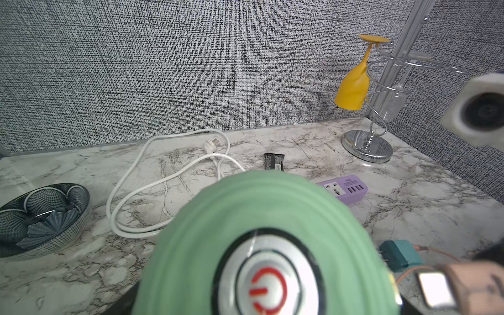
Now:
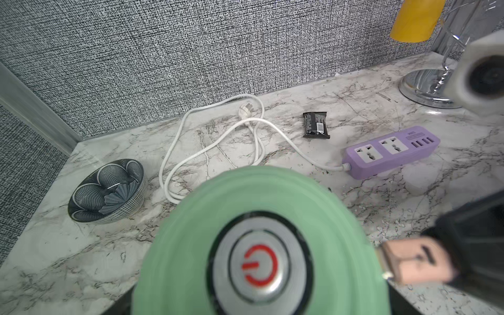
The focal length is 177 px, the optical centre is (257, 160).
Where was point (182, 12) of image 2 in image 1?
[160, 50]
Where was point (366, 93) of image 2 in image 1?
[317, 143]
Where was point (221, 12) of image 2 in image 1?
[198, 58]
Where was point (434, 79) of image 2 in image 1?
[365, 139]
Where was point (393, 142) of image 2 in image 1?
[334, 186]
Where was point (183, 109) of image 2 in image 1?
[146, 135]
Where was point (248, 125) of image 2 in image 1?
[213, 159]
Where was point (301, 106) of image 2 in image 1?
[263, 146]
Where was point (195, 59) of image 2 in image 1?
[166, 91]
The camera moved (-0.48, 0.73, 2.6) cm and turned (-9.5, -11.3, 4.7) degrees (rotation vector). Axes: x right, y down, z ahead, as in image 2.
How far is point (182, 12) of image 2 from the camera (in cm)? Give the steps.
Same point in image 1: (160, 50)
Lens distortion: small, but non-square pixels can throw off triangulation
Depth by eye ~ 38.7 cm
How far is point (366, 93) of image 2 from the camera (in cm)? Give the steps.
Same point in image 1: (317, 143)
Lens distortion: small
Without the rotation = (317, 143) rotated by (9.5, 11.3, -4.7) degrees = (359, 102)
Disparity in y = 102 - 93 = 9 px, too small to triangulate
Depth by eye ~ 45.7 cm
